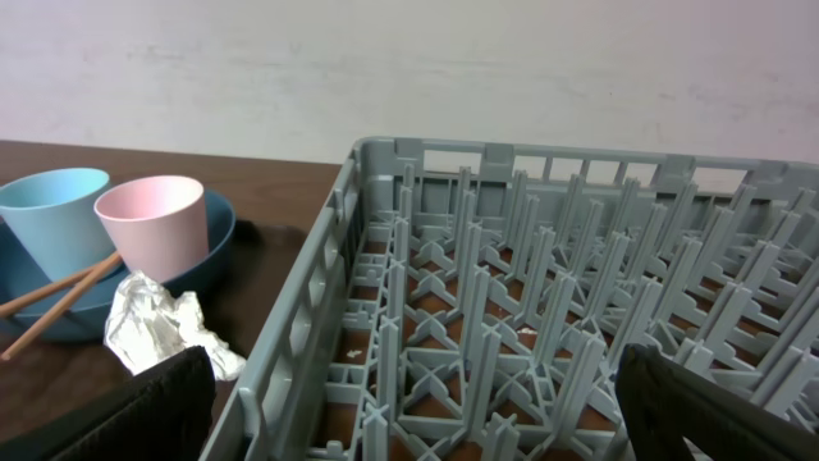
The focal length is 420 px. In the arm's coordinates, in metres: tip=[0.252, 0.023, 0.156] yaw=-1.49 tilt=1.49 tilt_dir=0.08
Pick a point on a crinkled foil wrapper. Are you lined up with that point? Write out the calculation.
Crinkled foil wrapper: at (155, 327)
Where the gripper would land if it went straight down: below the image
Offset right in the image ≈ -0.164 m
Offset up in the image ≈ 0.139 m
Image right, in the arm's axes = (cos(yaw), sin(yaw)) = (cos(-1.49), sin(-1.49)) = (0.081, -0.997)
Image up, in the arm's axes = (-sin(yaw), cos(yaw)) = (0.997, 0.081)
Move = offset right × image right + offset up × image up = -0.164 × (0.081, -0.997) + 0.139 × (0.997, 0.081) = (0.125, 0.175) m
Target = tip + move = (0.252, 0.023) + (0.125, 0.175) = (0.377, 0.198) m
Length of the move = √(0.125² + 0.175²) = 0.215 m
Lined up (within 0.02 m)? 0.215 ≥ 0.02, so no
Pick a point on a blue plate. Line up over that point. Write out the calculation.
Blue plate: at (81, 324)
Where the gripper would land if it went straight down: below the image
Offset right in the image ≈ -0.221 m
Offset up in the image ≈ 0.145 m
Image right, in the arm's axes = (cos(yaw), sin(yaw)) = (cos(-1.49), sin(-1.49)) = (0.081, -0.997)
Image up, in the arm's axes = (-sin(yaw), cos(yaw)) = (0.997, 0.081)
Move = offset right × image right + offset up × image up = -0.221 × (0.081, -0.997) + 0.145 × (0.997, 0.081) = (0.127, 0.232) m
Target = tip + move = (0.252, 0.023) + (0.127, 0.232) = (0.379, 0.255) m
Length of the move = √(0.127² + 0.232²) = 0.264 m
Already lined up (within 0.02 m)? 0.264 ≥ 0.02, so no
